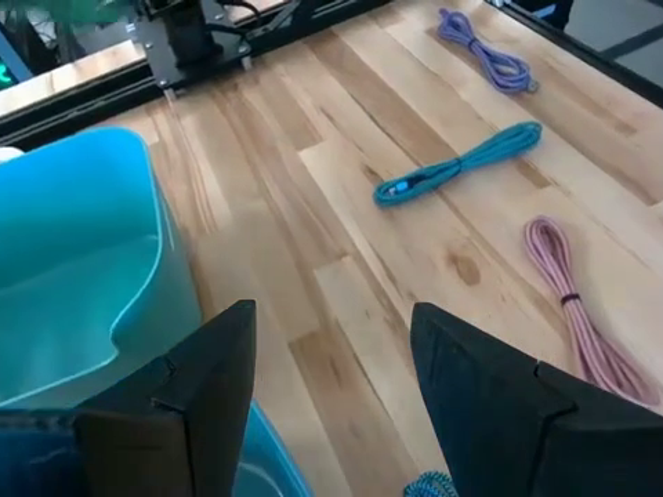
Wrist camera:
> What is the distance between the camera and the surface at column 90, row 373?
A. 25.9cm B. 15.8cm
A
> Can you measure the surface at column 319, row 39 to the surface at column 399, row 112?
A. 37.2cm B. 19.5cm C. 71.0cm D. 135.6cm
B
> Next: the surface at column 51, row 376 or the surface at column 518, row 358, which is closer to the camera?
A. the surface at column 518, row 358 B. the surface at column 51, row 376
A
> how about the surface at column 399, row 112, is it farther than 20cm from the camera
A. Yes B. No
A
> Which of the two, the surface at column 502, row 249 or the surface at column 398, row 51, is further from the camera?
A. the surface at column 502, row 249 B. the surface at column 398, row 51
B
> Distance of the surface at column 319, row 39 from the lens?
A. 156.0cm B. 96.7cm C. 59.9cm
C
